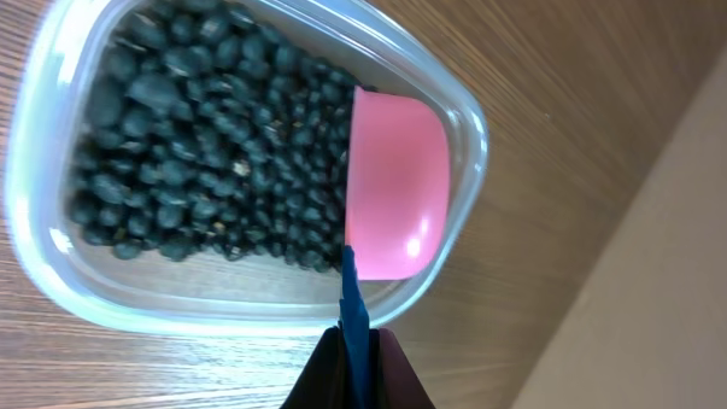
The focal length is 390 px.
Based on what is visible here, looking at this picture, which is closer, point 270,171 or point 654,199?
point 270,171

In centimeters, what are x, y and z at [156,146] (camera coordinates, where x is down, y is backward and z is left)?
(-1.8, -12.3, 6.6)

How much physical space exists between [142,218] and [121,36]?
2.18 inches

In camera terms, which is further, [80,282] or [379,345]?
[80,282]

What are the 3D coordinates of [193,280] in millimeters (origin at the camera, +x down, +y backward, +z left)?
(40, -205, 90)

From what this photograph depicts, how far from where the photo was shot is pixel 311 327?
0.874ft

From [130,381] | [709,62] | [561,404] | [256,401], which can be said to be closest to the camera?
[130,381]

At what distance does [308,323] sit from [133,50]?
0.659 feet

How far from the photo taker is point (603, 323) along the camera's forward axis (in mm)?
491

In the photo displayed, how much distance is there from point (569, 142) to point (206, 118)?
32.6 centimetres

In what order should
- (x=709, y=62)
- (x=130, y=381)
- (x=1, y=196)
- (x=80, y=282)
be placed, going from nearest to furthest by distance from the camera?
(x=80, y=282)
(x=1, y=196)
(x=130, y=381)
(x=709, y=62)

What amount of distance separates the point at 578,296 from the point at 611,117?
0.816 ft

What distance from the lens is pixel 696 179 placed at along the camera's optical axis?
44.8cm

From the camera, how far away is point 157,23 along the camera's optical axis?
0.349 ft

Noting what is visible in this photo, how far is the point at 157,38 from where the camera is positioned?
10.7 centimetres

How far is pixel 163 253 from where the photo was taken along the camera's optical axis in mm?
138

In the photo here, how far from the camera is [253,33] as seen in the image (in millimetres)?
125

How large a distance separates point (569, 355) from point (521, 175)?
0.32 m

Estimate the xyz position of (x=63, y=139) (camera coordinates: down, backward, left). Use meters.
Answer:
(-0.016, -0.096, 0.075)

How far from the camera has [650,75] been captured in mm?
381

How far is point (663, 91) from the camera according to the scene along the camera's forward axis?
1.349 feet

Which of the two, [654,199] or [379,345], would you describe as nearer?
[379,345]

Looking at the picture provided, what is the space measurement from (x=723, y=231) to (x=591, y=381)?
0.23 meters
